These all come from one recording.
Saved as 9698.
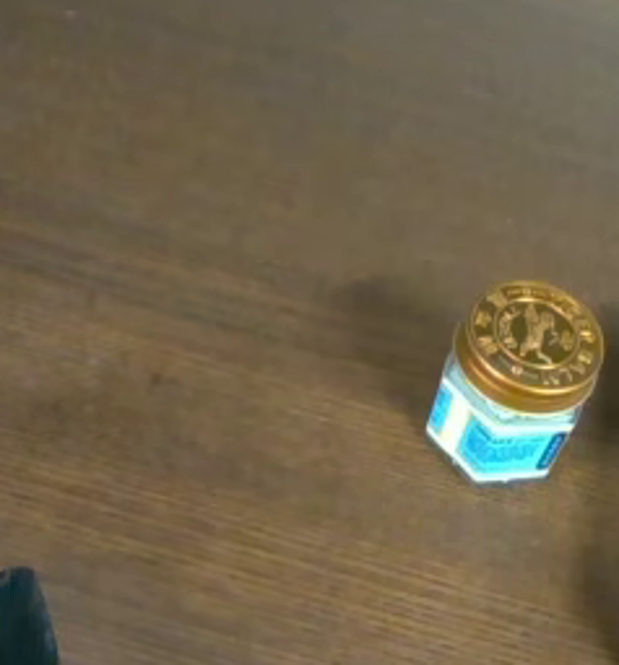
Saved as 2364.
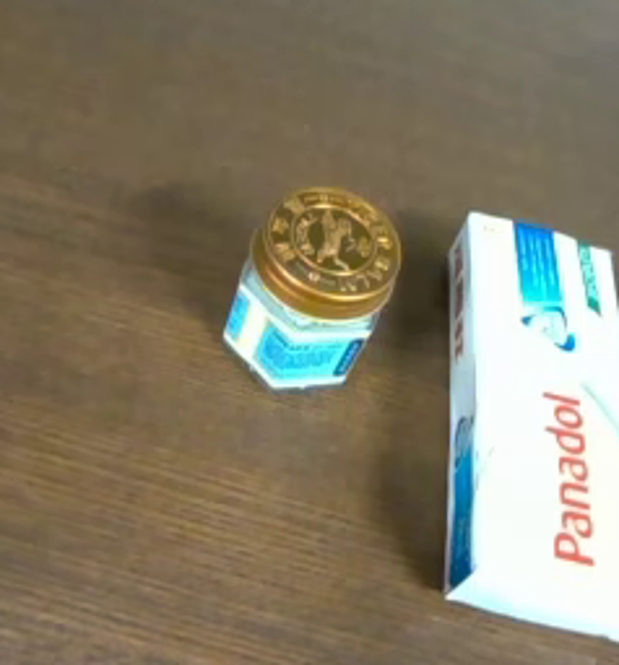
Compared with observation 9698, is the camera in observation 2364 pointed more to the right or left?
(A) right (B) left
(A) right
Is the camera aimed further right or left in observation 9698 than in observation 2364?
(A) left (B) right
(A) left
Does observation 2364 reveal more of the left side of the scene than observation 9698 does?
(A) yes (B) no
(B) no
